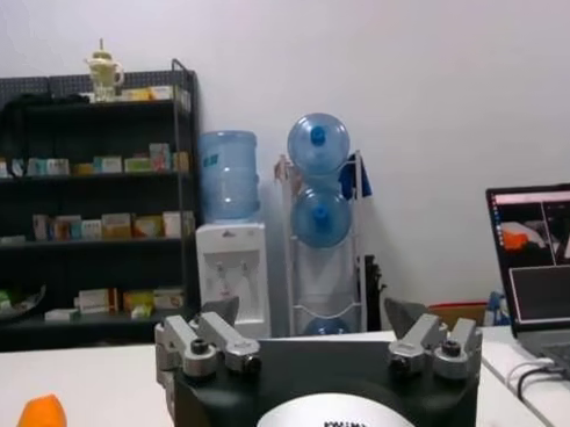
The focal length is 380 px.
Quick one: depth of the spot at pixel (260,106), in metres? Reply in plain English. It's 2.01 metres away.
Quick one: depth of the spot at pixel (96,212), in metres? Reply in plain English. It's 2.04 metres away.
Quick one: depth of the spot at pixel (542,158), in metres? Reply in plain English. It's 2.02 metres away.
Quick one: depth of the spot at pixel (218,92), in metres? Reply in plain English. It's 2.01 metres away.
